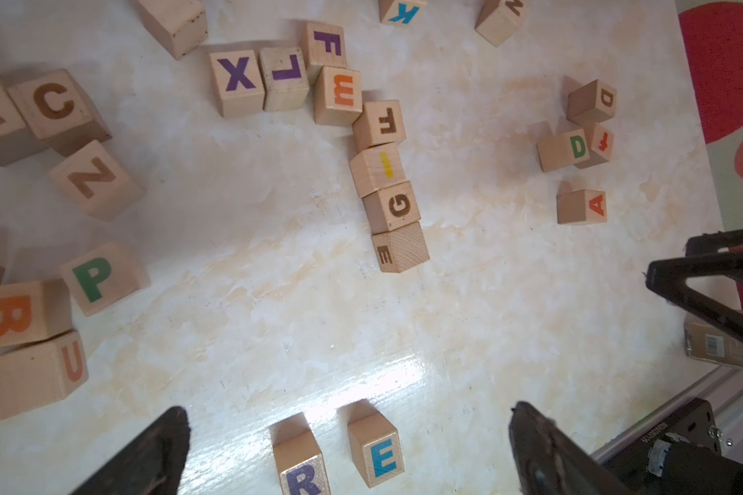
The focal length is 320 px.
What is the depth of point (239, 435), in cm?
22.0
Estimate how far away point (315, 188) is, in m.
0.249
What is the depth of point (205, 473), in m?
0.212
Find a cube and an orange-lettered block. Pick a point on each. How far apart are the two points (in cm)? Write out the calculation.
Cube: at (92, 179), depth: about 17.8 cm
Orange-lettered block: at (20, 313), depth: about 16.3 cm
Offset in the image plane: about 7.2 cm
Depth offset = 17.8 - 16.3 = 1.5 cm
Total distance = sqrt(offset in the image plane^2 + depth offset^2) = sqrt(7.2^2 + 1.5^2) = 7.4 cm
